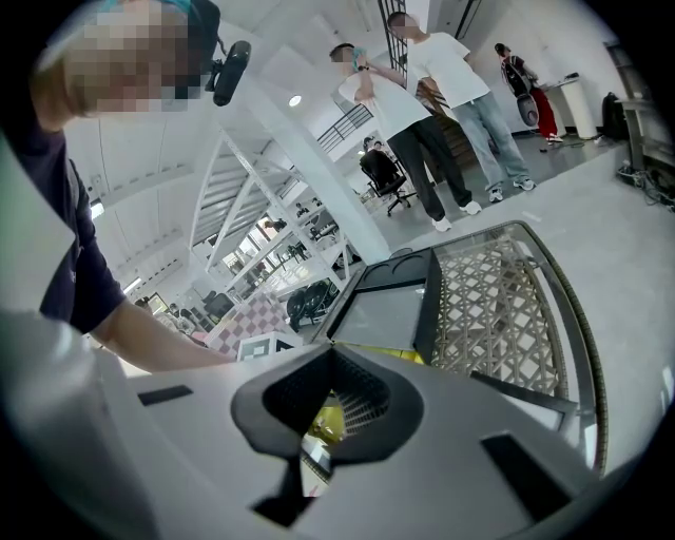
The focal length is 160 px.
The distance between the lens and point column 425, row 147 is 96.1 cm.
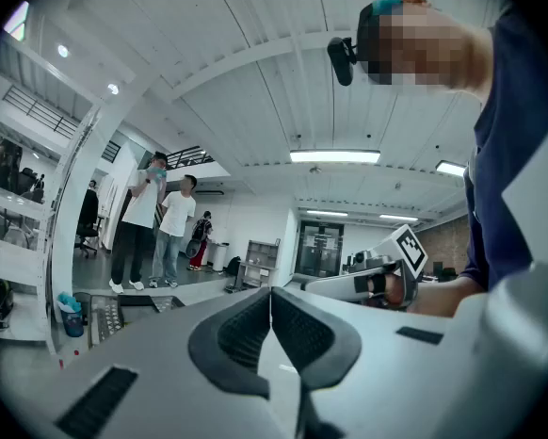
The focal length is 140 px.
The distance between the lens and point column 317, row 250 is 586.7 cm.
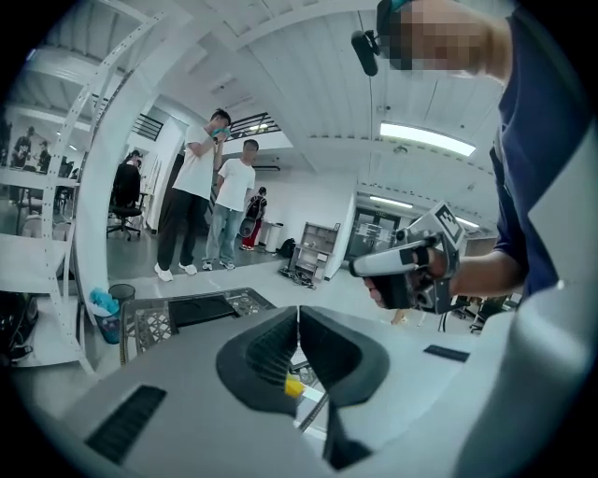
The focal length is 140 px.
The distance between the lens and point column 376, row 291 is 18.3 cm.
